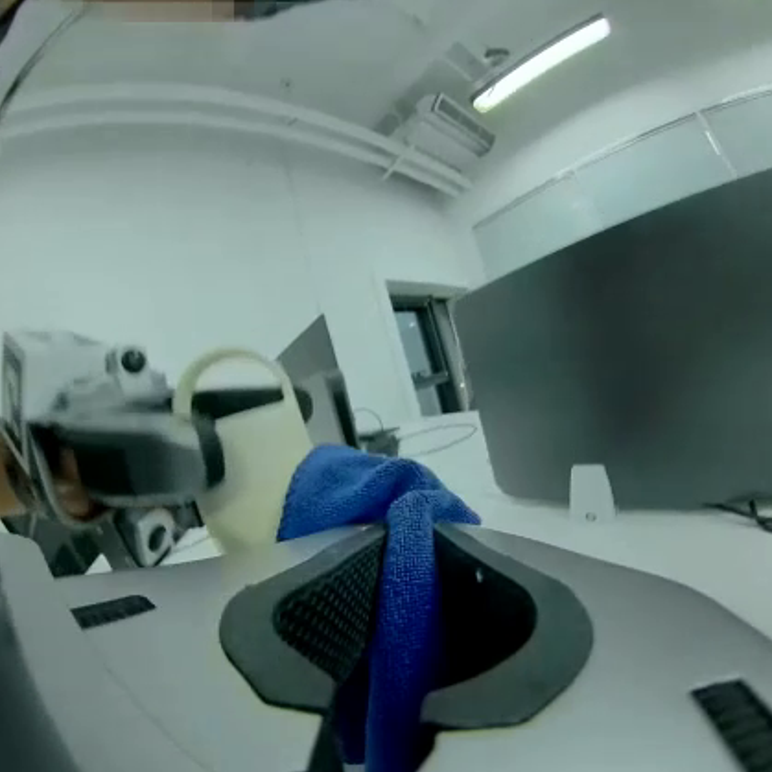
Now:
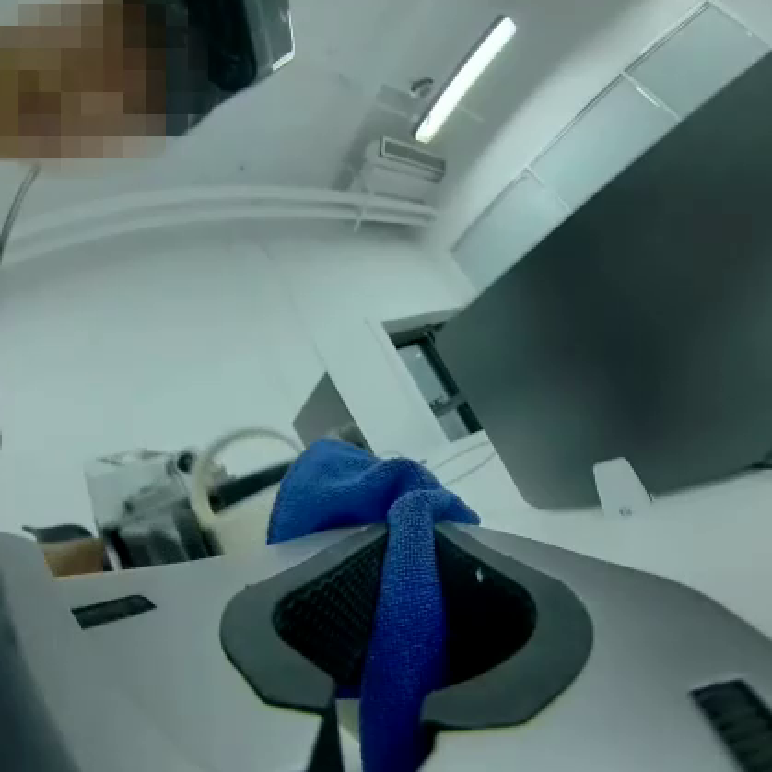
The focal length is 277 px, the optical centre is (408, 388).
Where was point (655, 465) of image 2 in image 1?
[629, 481]
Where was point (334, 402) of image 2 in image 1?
[323, 346]
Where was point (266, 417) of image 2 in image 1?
[253, 341]
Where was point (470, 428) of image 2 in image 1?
[445, 407]
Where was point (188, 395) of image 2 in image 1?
[175, 305]
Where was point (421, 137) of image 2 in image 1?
[478, 105]
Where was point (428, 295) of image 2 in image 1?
[439, 266]
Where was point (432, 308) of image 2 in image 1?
[438, 280]
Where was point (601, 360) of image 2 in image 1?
[612, 368]
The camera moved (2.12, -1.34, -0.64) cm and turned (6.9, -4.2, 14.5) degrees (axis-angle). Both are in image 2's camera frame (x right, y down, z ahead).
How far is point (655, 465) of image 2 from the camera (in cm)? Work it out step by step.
In image 1: (629, 481)
Lens distortion: too large to triangulate
Depth ≈ 18.6 cm
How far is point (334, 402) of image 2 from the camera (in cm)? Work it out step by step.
In image 1: (323, 346)
Lens distortion: small
With the camera's turn undone = (323, 346) rotated by (-6.9, 4.2, -14.5) degrees = (342, 399)
Parallax in x = 342 - 334 = 8 px, too small to triangulate
Depth ≈ 91.2 cm
